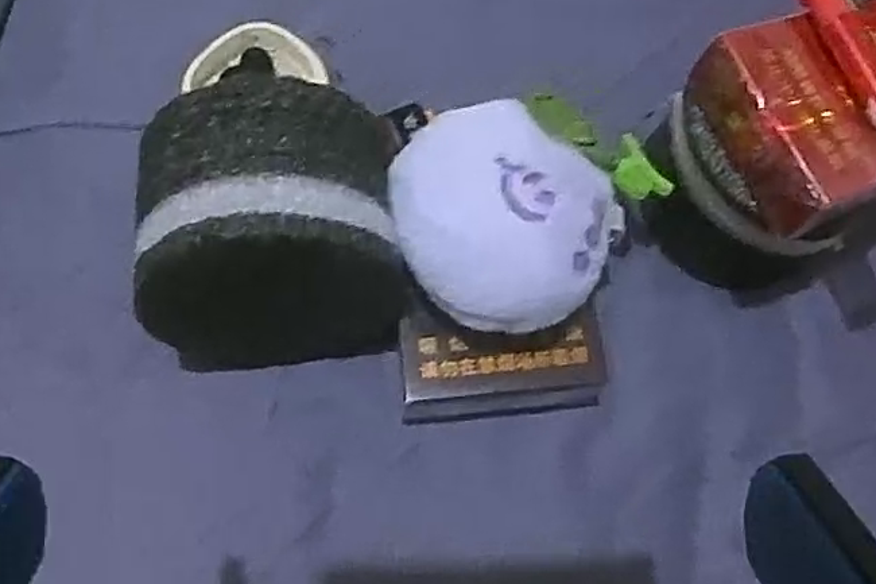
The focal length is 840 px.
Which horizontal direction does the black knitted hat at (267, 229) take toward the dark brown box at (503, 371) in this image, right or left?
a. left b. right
b. right
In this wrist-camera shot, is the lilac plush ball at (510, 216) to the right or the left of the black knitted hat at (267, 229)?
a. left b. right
b. right
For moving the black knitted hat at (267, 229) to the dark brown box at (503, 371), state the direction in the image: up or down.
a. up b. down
b. down
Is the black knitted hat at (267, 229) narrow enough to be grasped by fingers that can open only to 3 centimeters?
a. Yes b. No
b. No
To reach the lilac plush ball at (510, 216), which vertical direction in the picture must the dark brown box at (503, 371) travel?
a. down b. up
b. up
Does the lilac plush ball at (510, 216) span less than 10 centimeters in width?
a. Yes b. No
a. Yes
